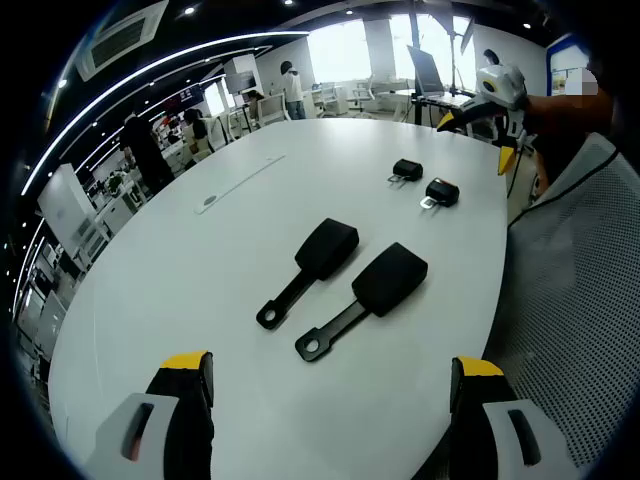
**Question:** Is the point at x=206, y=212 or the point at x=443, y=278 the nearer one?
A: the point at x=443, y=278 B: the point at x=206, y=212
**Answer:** A

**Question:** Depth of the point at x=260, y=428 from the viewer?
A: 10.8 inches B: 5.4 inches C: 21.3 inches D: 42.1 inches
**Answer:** B

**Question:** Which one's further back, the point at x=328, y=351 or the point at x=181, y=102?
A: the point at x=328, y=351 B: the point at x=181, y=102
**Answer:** B

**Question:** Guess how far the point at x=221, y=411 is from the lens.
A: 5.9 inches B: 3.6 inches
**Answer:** A

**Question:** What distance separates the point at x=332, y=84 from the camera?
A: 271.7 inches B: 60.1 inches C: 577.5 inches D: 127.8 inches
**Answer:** D

